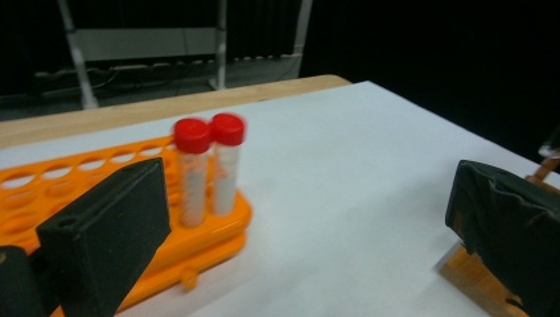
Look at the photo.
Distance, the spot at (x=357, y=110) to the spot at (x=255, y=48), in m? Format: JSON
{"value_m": 2.095}
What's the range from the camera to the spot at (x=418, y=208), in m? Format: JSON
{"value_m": 0.312}
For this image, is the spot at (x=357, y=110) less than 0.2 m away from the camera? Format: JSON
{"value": false}
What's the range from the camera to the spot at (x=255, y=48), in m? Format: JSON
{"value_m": 2.383}
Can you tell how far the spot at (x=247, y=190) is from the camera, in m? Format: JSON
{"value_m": 0.294}
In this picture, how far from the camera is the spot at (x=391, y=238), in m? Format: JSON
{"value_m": 0.270}
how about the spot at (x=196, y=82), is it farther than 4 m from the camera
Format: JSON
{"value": false}
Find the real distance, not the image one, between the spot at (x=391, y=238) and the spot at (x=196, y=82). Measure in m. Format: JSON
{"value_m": 1.908}
